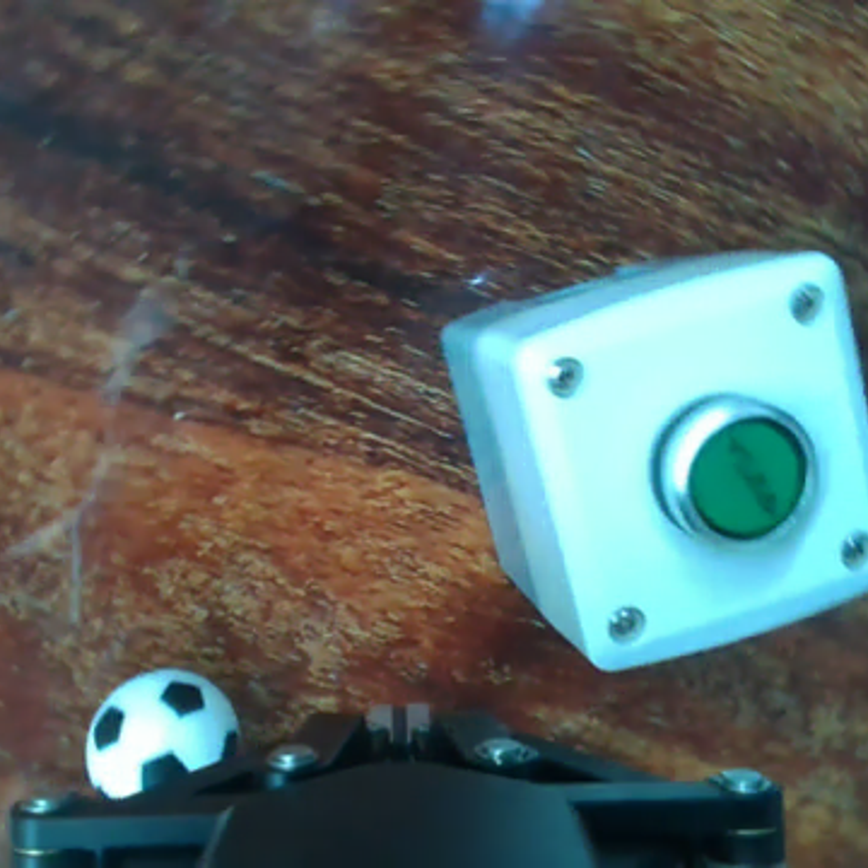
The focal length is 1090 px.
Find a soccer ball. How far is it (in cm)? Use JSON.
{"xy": [165, 722], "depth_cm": 25.1}
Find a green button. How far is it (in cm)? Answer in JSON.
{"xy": [751, 461], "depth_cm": 20.8}
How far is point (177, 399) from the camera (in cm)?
27.0
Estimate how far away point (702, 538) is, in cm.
21.4
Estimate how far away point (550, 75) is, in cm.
27.6
